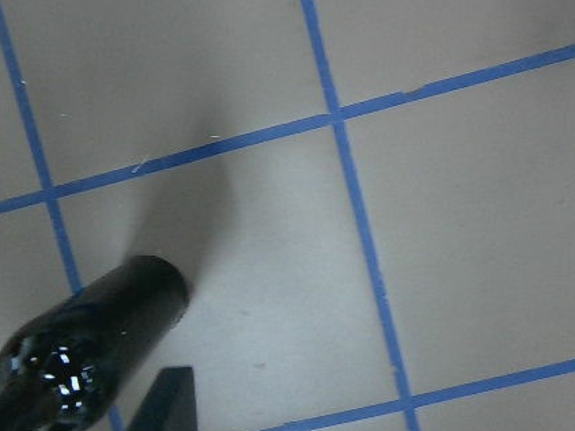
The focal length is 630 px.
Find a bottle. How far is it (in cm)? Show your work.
Pixel: (63, 369)
Opposite edges: (9, 340), (103, 414)
Span in the image = sqrt((103 - 9)^2 + (414 - 340)^2) = 120 px
Real span ≈ 6.7 cm
Distance = focal length * real span / span in the image = 630 * 6.7 / 120 = 35.2 cm
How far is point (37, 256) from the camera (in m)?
0.517
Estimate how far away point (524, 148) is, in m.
0.481
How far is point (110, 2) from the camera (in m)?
0.492
